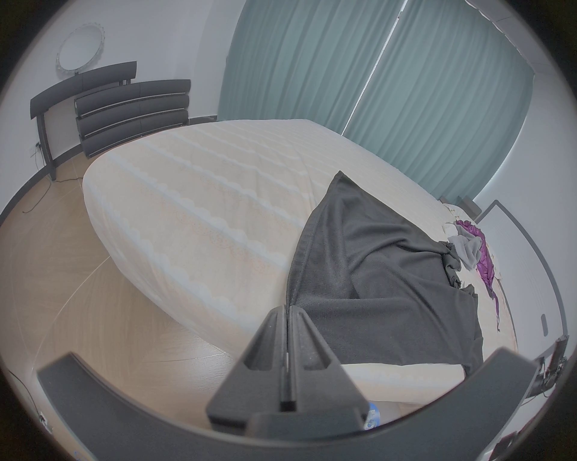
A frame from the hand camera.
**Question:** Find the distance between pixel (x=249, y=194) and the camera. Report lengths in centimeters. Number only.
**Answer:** 24

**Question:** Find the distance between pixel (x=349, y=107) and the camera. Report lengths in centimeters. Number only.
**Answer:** 120

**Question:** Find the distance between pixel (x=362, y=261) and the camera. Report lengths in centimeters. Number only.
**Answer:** 21

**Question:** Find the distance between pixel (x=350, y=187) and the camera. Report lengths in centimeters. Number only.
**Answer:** 37

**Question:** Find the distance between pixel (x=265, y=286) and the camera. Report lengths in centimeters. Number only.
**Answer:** 16

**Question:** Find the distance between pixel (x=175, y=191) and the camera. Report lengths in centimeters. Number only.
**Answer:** 19

